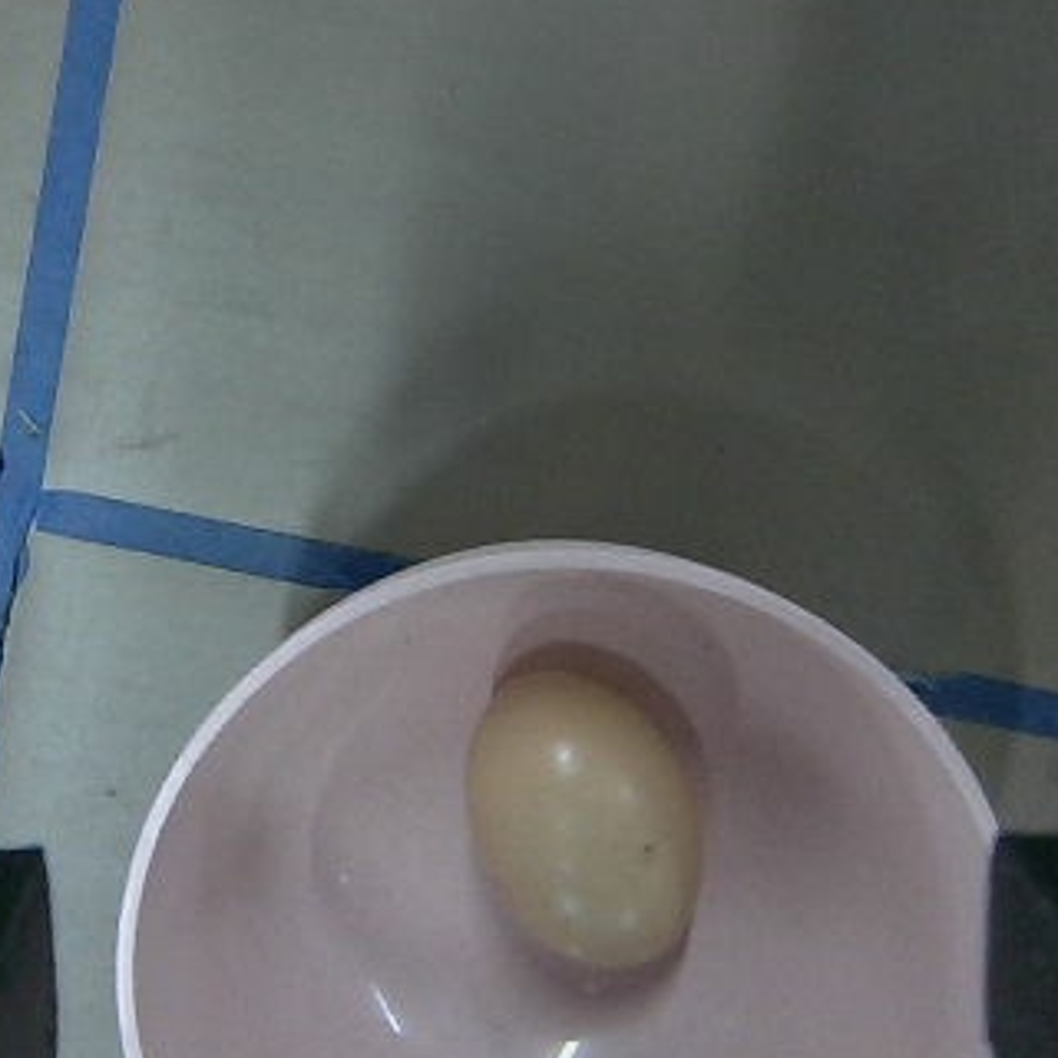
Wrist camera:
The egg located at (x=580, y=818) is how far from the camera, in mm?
Roughly 283mm.
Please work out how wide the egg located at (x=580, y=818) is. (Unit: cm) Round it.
I'd put it at 4cm.
